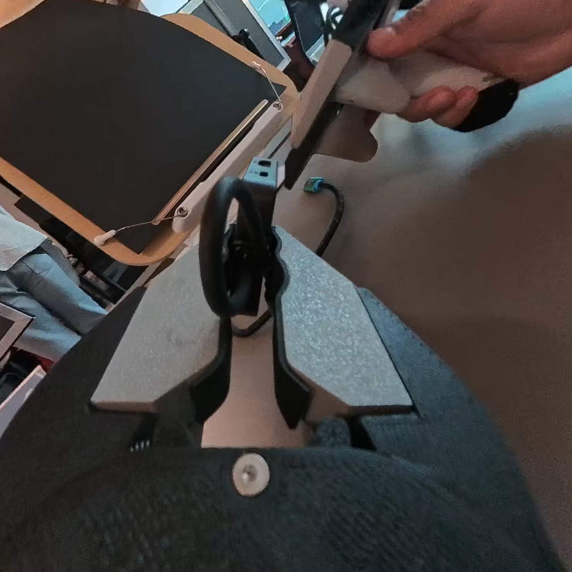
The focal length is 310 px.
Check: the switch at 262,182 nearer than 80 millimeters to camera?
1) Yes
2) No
2
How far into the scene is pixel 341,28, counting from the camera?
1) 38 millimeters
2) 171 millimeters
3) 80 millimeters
2
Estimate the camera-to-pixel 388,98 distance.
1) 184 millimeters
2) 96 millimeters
1
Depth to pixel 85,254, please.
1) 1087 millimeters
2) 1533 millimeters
2
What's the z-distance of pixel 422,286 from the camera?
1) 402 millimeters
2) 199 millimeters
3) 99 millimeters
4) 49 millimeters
2
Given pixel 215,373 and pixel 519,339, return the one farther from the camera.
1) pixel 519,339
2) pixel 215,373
1
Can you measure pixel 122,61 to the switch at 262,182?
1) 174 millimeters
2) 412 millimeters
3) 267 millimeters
2
